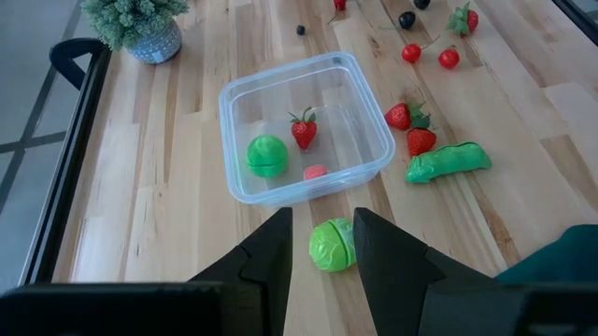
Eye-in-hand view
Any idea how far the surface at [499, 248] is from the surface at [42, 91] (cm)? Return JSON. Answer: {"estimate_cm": 292.9}
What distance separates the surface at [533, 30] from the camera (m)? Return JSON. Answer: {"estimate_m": 0.436}
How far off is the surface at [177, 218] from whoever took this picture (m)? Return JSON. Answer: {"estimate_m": 0.374}
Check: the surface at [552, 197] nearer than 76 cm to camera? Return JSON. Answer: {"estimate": true}
